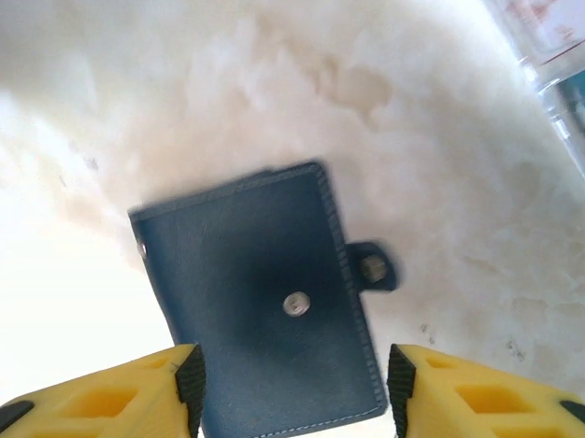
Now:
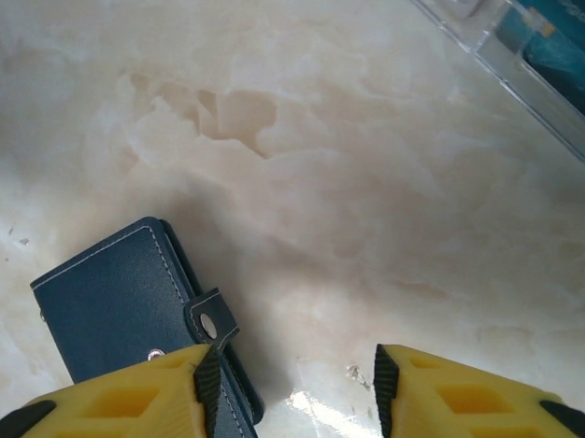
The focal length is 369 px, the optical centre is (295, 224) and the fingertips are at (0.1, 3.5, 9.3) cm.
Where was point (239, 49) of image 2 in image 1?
[366, 28]
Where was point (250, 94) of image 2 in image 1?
[371, 73]
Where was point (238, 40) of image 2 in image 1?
[366, 19]
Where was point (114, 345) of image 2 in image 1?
[236, 287]
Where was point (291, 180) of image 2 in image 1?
[395, 157]
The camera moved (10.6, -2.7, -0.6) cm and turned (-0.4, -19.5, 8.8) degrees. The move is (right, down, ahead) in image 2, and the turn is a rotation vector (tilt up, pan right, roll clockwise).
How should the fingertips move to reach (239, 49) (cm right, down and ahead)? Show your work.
Match in image 1: (366, 28)
Lens distortion: small
Without the rotation = (366, 28) rotated by (0.4, 19.5, -8.8) degrees = (474, -19)
Shift in x = 474 − 239 = 235 px
Pixels from centre = 474 − 295 = 179 px
Depth = (focal length × move right − pixels from centre × move ahead) ÷ shift = (369 × 10.6 − 179 × (-0.6)) ÷ 235 = (3911.4 − (-107.4)) ÷ 235 = 4018.8 ÷ 235 = 17.1 cm
Right of the camera = (x − centre x) × depth ÷ focal length = (239 − 295) × 17.1 ÷ 369 = -2.6 cm
Down from the camera = (y − centre y) × depth ÷ focal length = (49 − 224) × 17.1 ÷ 369 = -8.1 cm
From the fingertips = (right, down, depth) − fingertips = (-2.6, -8.1, 17.1) − (0.1, 3.5, 9.3) = (-2.7, -11.6, 7.8) cm
Between the fingers? no
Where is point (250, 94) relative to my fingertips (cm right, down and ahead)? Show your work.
Match in image 1: (371, 73)
Lens distortion: small
Without the rotation = (371, 73) rotated by (0.4, 19.5, -8.8) degrees = (488, 28)
Shift in x = 488 − 250 = 238 px
Pixels from centre = 488 − 295 = 193 px
Depth = (focal length × move right − pixels from centre × move ahead) ÷ shift = (369 × 10.6 − 193 × (-0.6)) ÷ 238 = (3911.4 − (-115.8)) ÷ 238 = 4027.2 ÷ 238 = 16.9 cm
Right of the camera = (x − centre x) × depth ÷ focal length = (250 − 295) × 16.9 ÷ 369 = -2.1 cm
Down from the camera = (y − centre y) × depth ÷ focal length = (94 − 224) × 16.9 ÷ 369 = -6.0 cm
From the fingertips = (right, down, depth) − fingertips = (-2.1, -6.0, 16.9) − (0.1, 3.5, 9.3) = (-2.2, -9.5, 7.6) cm
Between the fingers? no
